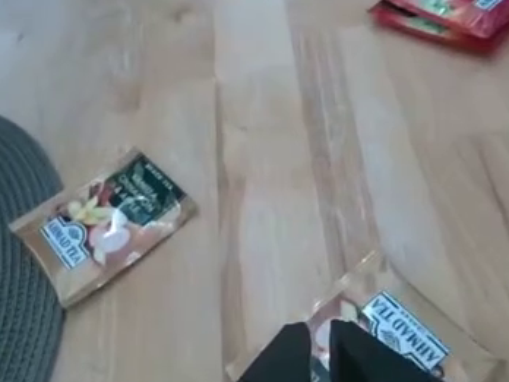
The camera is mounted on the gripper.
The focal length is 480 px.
If the items were numbered upward starting from the bottom of the picture, which of the red sachet seen at (473, 6) or the tan vanilla-print sachet seen at (92, 230) gets the larger number?
A: the red sachet
B: the tan vanilla-print sachet
Answer: A
If I add a logo on one half, which half makes it overlap the red sachet seen at (473, 6), left or right?
A: right
B: left
Answer: A
Placing a thin print of this photo face up on a lightbox and looking down, which side would the tan vanilla-print sachet seen at (92, 230) appear on: right or left?
A: left
B: right
Answer: A
From the middle of the image, which direction, left or right, should a sideways sweep go so that it reaches the border having never met the tan vanilla-print sachet seen at (92, 230)?
A: left
B: right
Answer: B
Scanning the photo from top to bottom, which of the tan vanilla-print sachet seen at (92, 230) or the red sachet seen at (473, 6) would you reach last?
A: the red sachet
B: the tan vanilla-print sachet
Answer: B
Suppose the picture is rotated 270 degrees clockwise. Is the red sachet seen at (473, 6) then in the bottom or top half?
A: bottom
B: top
Answer: B
